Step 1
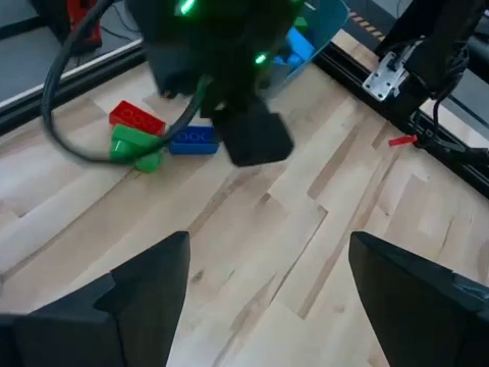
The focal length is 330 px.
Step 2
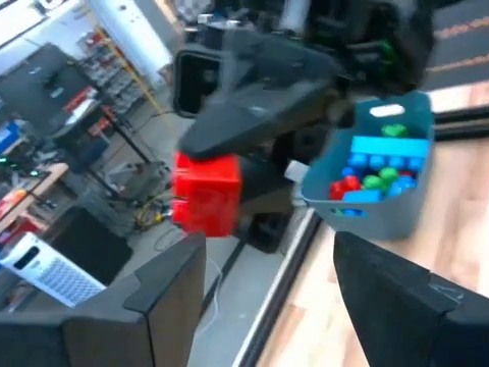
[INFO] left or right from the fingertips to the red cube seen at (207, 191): left
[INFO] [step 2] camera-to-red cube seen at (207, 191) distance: 0.124 m
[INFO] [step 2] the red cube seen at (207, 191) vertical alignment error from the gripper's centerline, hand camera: up: 0.012 m
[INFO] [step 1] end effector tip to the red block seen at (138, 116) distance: 0.364 m
